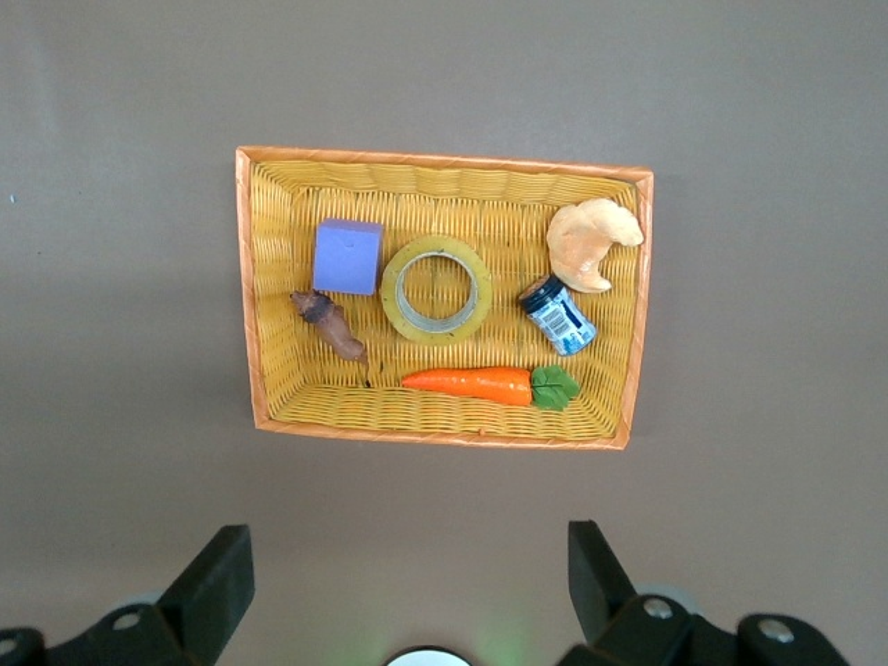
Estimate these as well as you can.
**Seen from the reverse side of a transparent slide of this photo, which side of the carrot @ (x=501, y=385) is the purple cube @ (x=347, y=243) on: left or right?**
right

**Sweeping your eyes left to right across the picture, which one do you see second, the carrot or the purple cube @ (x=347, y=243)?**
the carrot

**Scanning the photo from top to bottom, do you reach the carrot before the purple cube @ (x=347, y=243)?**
no

